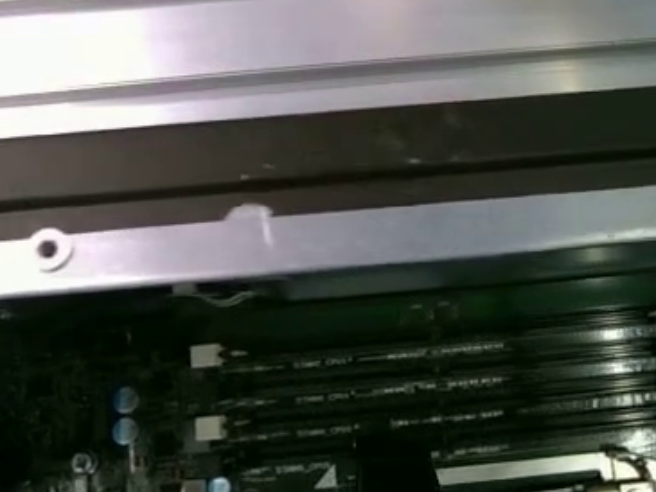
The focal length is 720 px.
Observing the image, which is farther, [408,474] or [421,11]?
[421,11]

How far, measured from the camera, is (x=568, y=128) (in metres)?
0.082

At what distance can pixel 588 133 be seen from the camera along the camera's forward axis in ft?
0.270

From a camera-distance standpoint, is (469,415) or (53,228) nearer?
(53,228)

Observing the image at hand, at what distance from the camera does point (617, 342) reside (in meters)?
0.224

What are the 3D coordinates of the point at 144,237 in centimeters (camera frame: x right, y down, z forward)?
(-2.1, -0.1, 8.3)

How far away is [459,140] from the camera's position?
8.2cm

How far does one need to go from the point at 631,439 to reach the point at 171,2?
0.223m

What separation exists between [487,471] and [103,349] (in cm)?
12.4

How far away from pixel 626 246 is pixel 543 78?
197 millimetres

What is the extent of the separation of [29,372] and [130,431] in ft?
0.130

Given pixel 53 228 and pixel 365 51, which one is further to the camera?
pixel 365 51

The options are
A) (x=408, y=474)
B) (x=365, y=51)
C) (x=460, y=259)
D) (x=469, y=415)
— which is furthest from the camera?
(x=365, y=51)

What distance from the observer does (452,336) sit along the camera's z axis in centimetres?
22.7

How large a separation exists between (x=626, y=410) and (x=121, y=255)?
7.37 inches

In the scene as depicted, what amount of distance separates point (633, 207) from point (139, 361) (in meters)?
0.179

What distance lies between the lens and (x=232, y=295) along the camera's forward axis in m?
0.207

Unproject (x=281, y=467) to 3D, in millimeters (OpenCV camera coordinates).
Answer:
(-14, 67, 223)

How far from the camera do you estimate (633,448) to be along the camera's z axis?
0.723 ft

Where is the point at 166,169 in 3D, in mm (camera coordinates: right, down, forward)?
(-19, -9, 83)

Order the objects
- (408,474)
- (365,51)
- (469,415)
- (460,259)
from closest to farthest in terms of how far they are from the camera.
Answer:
(460,259)
(408,474)
(469,415)
(365,51)

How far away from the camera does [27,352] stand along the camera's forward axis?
23.0 centimetres

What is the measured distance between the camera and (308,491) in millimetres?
222
